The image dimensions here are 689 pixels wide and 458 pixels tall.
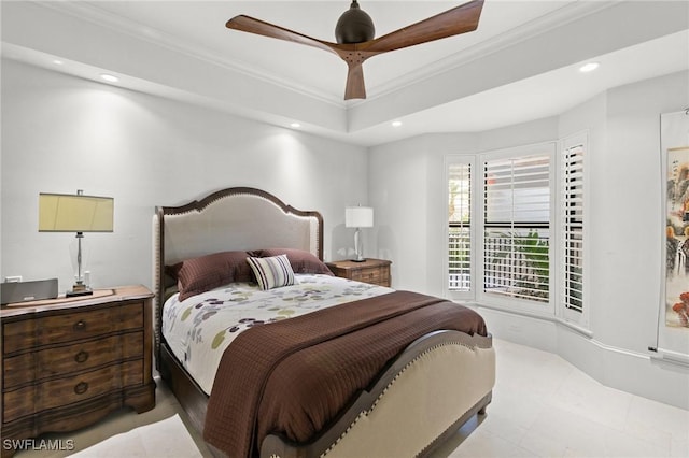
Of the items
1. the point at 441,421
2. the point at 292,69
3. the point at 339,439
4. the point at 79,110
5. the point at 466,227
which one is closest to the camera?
the point at 339,439

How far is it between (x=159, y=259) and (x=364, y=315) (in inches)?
75.7

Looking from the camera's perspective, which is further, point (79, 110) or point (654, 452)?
point (79, 110)

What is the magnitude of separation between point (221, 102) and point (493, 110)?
265 centimetres

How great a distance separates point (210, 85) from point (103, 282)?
1920mm

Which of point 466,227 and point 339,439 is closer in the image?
point 339,439

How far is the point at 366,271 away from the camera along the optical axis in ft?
13.5

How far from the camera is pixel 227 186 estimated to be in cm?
346

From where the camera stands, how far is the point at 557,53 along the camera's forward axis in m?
2.45

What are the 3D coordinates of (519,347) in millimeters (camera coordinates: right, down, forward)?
(1900, 1292, 3617)

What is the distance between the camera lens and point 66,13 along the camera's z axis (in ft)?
7.68

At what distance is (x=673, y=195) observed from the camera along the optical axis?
248 cm

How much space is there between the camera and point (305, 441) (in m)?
1.25

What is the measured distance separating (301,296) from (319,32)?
207 cm

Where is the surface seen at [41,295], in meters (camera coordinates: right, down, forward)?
(-1.97, 0.43, 2.16)

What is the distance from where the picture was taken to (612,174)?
2.77 metres

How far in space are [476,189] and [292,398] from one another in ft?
11.6

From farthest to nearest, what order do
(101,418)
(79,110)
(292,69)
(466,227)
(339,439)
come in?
(466,227), (292,69), (79,110), (101,418), (339,439)

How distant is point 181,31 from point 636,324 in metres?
4.31

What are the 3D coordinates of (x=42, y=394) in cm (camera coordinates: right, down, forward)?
(-180, 98, 198)

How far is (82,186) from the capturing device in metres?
2.61

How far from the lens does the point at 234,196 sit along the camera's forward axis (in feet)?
11.3

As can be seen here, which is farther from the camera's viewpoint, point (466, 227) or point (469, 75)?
point (466, 227)
